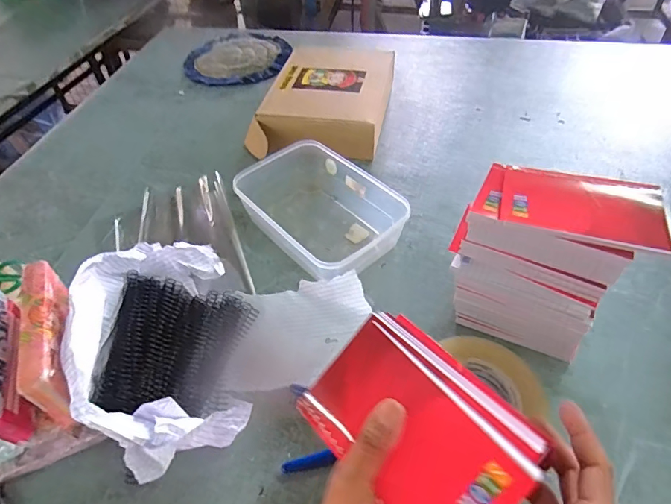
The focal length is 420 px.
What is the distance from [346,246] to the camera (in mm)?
604

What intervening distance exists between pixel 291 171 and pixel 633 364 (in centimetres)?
51.3

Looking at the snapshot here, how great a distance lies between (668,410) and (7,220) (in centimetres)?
93.5

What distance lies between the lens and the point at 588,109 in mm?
817

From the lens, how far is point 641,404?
17.46 inches

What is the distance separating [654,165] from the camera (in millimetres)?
693

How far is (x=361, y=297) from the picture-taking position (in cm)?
51.4

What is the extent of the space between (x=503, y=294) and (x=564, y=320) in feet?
0.194

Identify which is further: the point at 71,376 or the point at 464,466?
the point at 71,376

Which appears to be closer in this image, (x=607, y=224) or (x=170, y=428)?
(x=607, y=224)

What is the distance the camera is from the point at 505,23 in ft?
7.832

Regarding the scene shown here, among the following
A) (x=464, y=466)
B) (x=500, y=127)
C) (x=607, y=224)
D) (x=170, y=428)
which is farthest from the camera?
(x=500, y=127)

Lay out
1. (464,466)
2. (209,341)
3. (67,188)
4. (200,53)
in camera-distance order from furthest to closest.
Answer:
(200,53)
(67,188)
(209,341)
(464,466)

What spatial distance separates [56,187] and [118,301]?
1.203 ft

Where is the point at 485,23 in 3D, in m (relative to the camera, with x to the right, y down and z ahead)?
(0.751, -1.145, 2.117)

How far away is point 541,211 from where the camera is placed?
36.1 cm

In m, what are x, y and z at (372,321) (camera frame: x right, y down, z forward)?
(0.026, 0.048, 0.293)

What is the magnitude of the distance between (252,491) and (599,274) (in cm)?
37.8

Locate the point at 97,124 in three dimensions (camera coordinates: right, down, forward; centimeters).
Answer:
(-46.9, -25.2, 83.3)

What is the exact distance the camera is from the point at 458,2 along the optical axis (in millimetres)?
2213

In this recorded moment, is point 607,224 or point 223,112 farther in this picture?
point 223,112

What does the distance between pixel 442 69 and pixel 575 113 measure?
0.312 meters

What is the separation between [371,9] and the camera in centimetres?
187.6
